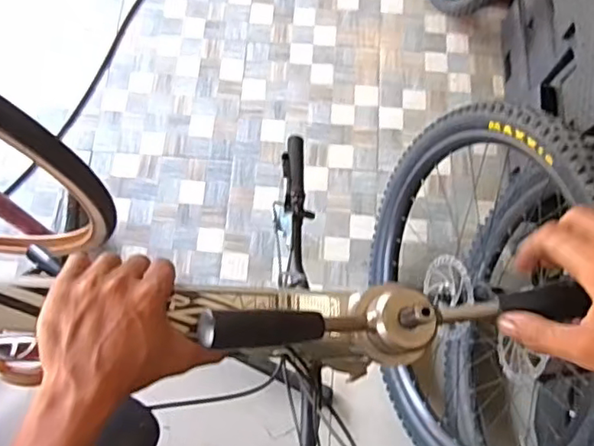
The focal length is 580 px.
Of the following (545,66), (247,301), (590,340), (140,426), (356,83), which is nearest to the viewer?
(590,340)

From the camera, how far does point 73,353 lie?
16.77 inches

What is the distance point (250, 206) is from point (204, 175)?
15.7 centimetres

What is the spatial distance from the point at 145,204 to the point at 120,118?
0.271m

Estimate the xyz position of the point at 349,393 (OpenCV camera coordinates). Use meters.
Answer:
(0.124, 0.402, 1.396)

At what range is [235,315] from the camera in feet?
1.246

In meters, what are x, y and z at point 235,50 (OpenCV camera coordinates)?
(-0.182, -0.513, 1.709)

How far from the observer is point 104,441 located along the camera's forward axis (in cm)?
57.6

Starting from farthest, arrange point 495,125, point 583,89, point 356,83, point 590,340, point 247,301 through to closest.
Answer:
point 356,83 > point 495,125 > point 583,89 > point 247,301 > point 590,340

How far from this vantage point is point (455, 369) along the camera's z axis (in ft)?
4.516

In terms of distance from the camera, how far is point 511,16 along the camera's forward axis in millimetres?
1681

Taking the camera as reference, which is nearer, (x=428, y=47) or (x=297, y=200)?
(x=297, y=200)

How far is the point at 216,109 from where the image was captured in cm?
164.4

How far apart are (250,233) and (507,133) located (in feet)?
2.430

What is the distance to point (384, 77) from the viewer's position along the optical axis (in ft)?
5.538

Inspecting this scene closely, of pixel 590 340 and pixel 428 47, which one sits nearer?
pixel 590 340

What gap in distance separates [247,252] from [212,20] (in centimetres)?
73.5

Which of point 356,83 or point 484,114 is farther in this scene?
point 356,83

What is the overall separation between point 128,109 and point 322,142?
558mm

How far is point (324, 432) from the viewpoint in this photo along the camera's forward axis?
4.599 feet

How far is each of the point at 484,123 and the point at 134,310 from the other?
2.734 feet

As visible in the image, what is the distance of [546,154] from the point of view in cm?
92.7

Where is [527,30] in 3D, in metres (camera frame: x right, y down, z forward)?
(0.614, -0.513, 1.560)
